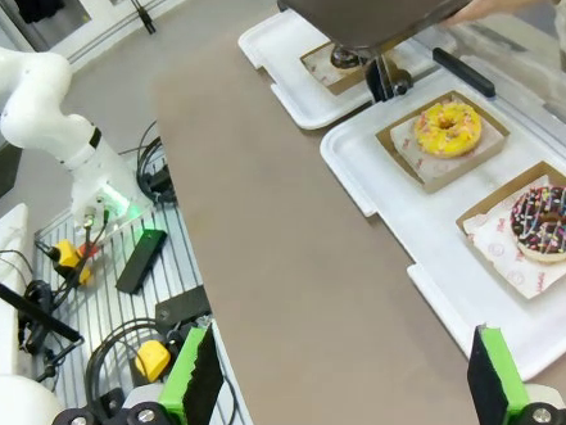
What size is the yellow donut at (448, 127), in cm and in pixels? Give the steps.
Real size ≈ 9.4 cm
Edge pixels: (413, 129), (480, 129)
Apparent size = 480 − 413 = 67 px
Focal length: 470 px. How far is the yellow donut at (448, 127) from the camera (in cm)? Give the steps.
Distance = focal length × real size ÷ apparent size = 470 × 9.4 ÷ 67 = 65.9 cm
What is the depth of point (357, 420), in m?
0.46
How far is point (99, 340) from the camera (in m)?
0.83
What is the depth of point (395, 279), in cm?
54.3
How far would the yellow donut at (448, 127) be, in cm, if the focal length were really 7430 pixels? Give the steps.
Distance = focal length × real size ÷ apparent size = 7430 × 9.4 ÷ 67 = 1042.4 cm
